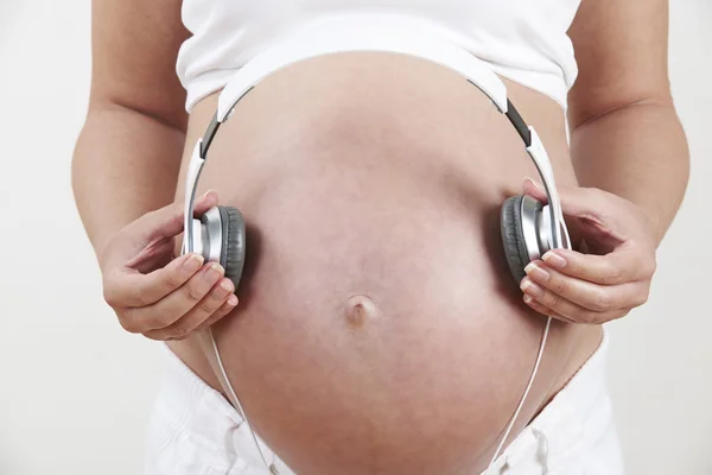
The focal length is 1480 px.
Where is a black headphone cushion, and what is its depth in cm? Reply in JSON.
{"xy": [514, 236], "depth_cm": 80.5}
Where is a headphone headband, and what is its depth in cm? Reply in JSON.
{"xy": [370, 43], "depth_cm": 88.8}
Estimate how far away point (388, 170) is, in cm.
84.1
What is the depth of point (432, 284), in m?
0.816
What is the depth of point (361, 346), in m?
0.808
